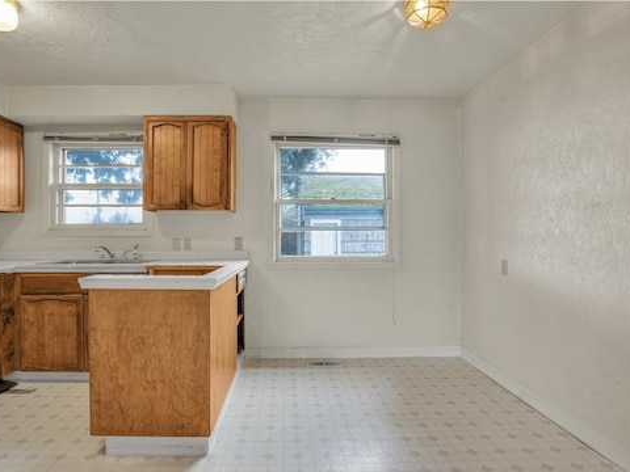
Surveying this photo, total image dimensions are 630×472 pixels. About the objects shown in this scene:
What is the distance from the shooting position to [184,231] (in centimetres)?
369

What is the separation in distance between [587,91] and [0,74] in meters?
4.22

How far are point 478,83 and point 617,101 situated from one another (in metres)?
1.54

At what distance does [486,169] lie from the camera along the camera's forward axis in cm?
336

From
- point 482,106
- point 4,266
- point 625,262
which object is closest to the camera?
point 625,262

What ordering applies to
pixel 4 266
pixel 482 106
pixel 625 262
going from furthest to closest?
pixel 482 106, pixel 4 266, pixel 625 262

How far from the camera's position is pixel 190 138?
3.36 meters

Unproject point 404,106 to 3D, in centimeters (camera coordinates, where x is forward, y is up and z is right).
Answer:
(386, 127, 88)

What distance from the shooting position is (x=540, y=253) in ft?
8.78

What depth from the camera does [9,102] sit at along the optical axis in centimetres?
330

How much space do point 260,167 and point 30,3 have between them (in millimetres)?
2050

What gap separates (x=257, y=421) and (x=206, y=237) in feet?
6.12

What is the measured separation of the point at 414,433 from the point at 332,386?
84 centimetres

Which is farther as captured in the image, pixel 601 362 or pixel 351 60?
pixel 351 60

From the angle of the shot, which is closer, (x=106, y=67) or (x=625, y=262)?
(x=625, y=262)

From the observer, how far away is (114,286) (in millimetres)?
1925

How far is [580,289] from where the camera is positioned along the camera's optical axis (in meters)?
2.32

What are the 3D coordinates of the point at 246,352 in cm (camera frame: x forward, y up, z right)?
(369, -111, -66)

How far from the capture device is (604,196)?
7.07ft

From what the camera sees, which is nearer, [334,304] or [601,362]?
[601,362]

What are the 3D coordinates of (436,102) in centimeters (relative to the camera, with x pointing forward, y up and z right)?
(387, 131, 118)

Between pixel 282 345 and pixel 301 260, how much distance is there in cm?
84

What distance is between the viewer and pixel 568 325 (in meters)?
2.41
